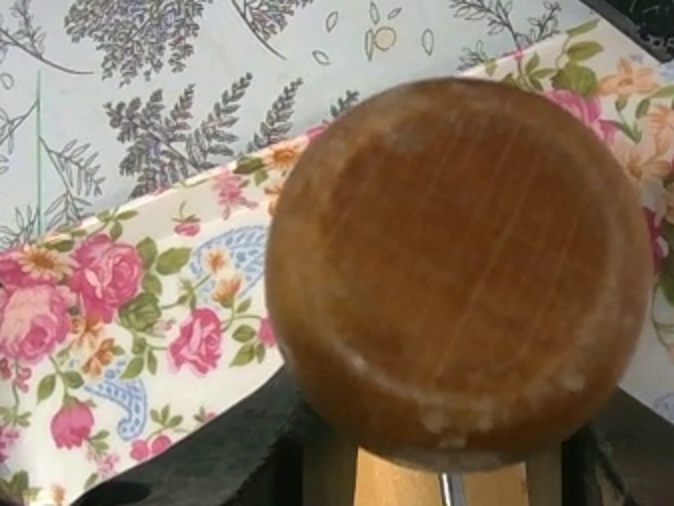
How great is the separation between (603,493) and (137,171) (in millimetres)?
241

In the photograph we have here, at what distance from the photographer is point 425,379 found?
0.274 feet

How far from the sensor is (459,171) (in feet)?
0.285

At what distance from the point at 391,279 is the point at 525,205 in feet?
0.050

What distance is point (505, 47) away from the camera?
251mm

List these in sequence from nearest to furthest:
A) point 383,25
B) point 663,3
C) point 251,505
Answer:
point 251,505 → point 663,3 → point 383,25

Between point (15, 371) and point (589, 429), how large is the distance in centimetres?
24.4

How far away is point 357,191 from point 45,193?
241mm

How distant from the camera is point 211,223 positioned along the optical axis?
27.8 centimetres

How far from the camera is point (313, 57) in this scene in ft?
0.901

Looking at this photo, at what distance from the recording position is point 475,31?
255mm

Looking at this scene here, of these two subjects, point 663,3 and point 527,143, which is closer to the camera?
point 527,143

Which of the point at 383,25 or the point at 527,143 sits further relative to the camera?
the point at 383,25

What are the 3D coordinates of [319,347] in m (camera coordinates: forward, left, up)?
(0.087, 0.001, -0.009)

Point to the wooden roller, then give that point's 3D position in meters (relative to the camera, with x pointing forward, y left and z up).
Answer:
(461,269), at (0.085, -0.012, -0.002)

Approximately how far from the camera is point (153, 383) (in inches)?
10.93

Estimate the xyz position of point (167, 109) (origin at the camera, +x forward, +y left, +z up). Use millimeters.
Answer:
(292, 55, 48)

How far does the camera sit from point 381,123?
89mm
